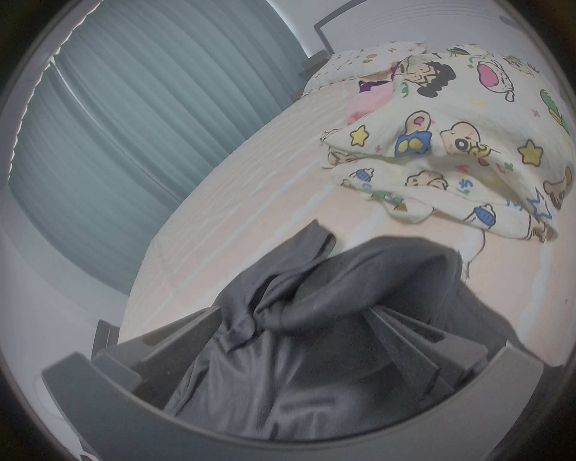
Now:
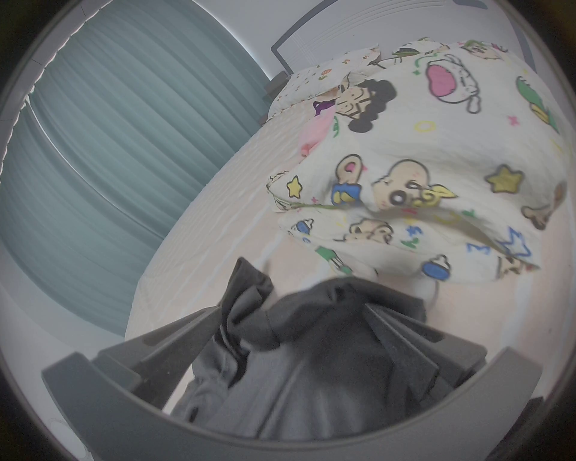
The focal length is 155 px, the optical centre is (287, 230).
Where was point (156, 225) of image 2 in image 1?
[176, 188]
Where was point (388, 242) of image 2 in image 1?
[446, 188]
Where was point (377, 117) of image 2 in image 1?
[441, 89]
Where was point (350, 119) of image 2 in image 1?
[419, 86]
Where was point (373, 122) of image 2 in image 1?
[437, 92]
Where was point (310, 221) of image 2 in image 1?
[371, 170]
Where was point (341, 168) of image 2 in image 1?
[410, 121]
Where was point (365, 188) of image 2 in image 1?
[434, 135]
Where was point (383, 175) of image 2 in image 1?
[448, 129]
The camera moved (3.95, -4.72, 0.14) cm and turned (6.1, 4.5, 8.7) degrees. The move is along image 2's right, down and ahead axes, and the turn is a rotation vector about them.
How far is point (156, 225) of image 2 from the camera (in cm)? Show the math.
Same point in image 1: (176, 188)
Lens distortion: too large to triangulate
Depth by eye ≈ 108.6 cm
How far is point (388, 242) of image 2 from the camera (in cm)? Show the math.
Same point in image 1: (446, 188)
Lens distortion: too large to triangulate
Depth by eye ≈ 9.7 cm
